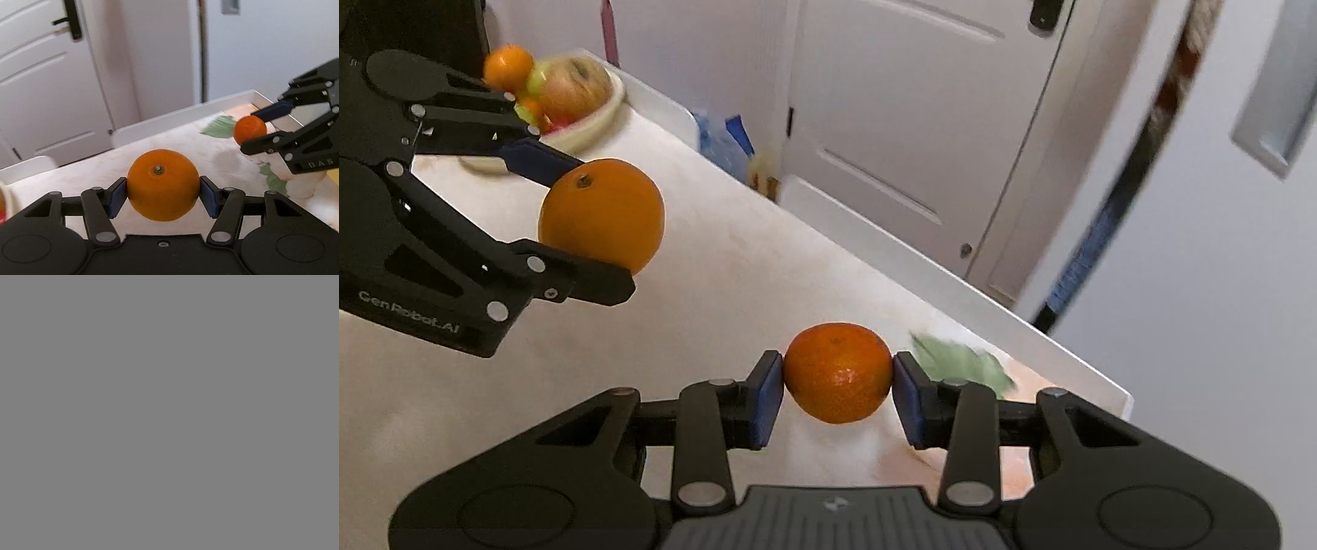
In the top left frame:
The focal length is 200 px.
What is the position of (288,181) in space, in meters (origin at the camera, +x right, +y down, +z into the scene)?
(0.165, 0.061, 0.228)

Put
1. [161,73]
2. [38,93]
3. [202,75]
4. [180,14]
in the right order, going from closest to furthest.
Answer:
[180,14] → [202,75] → [161,73] → [38,93]

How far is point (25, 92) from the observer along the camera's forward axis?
0.90 m

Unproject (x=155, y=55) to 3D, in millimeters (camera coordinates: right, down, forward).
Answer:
(-40, -247, 547)

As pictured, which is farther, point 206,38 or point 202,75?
point 202,75

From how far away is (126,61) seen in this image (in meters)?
1.06

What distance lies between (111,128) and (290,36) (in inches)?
46.35

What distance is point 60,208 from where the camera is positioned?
78mm

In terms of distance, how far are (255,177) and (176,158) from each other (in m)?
0.16

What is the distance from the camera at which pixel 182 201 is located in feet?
0.40

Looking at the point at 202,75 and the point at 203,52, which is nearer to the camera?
the point at 203,52

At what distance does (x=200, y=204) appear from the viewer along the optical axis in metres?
0.22

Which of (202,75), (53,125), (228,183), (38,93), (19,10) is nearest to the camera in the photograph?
(228,183)

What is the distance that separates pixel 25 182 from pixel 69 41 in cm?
89.2

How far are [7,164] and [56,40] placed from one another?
0.90m

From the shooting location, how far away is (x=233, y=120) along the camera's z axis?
1.089ft

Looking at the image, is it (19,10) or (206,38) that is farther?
(19,10)

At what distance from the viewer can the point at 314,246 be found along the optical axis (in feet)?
0.15

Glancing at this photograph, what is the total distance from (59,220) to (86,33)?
42.04 inches

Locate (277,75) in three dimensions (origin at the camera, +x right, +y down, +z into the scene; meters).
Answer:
(0.298, -0.171, 0.459)

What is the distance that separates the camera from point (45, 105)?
1.00 metres

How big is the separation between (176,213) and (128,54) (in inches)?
40.17

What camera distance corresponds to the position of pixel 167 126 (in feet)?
1.04
